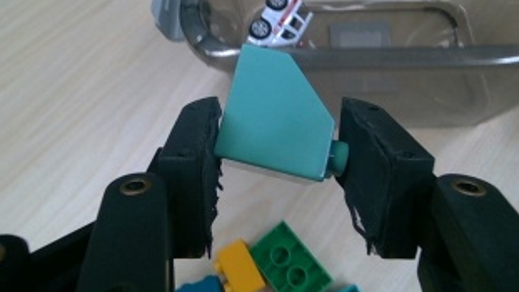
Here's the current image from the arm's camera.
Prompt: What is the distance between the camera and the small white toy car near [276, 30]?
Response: Depth: 0.277 m.

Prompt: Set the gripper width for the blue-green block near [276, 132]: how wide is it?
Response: Looks like 0.029 m.

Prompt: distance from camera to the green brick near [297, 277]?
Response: It's roughly 0.228 m from the lens.

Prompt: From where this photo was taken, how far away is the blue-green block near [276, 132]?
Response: 0.095 m or so.

